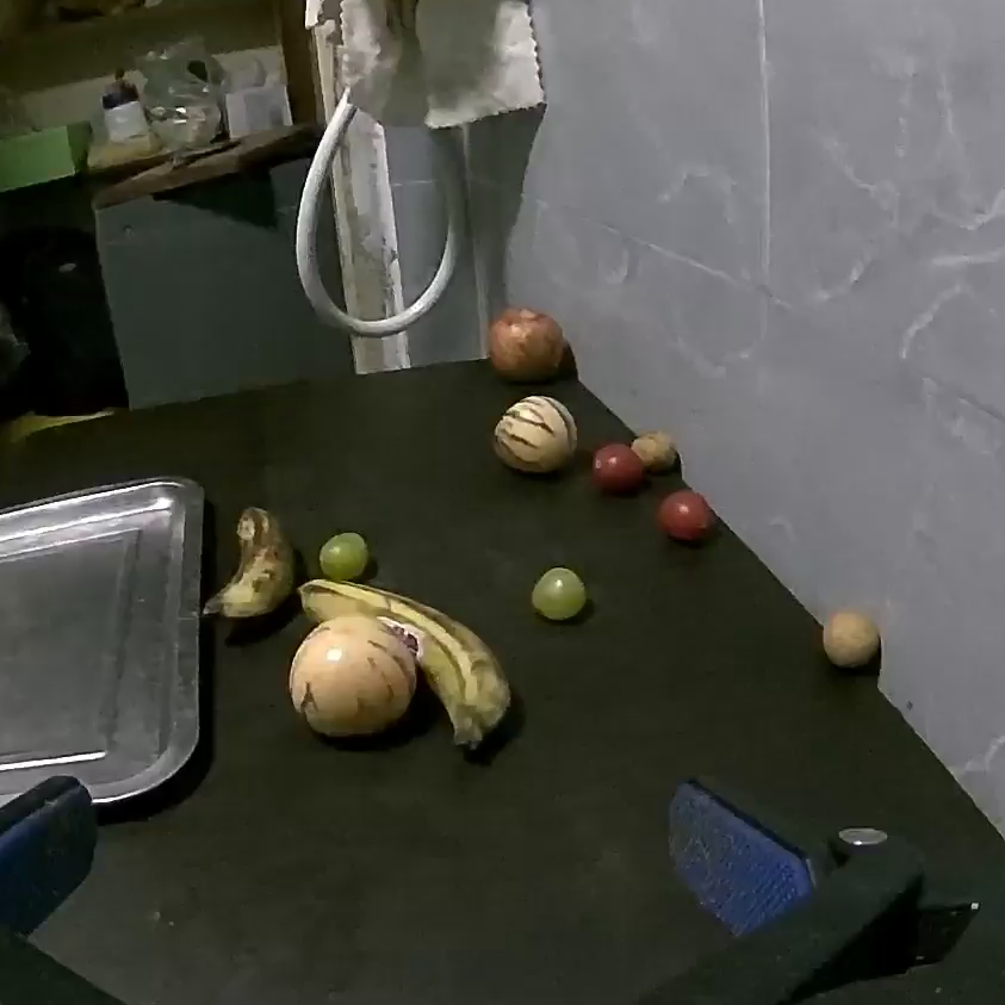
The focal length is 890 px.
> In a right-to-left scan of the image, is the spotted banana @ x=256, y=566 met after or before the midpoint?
after
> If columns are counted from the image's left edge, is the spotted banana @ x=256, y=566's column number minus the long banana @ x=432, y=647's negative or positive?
negative
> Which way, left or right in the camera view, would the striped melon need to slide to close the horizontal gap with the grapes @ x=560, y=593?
right
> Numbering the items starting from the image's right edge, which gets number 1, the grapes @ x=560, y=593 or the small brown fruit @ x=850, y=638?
the small brown fruit
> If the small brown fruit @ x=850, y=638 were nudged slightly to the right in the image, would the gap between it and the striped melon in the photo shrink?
no
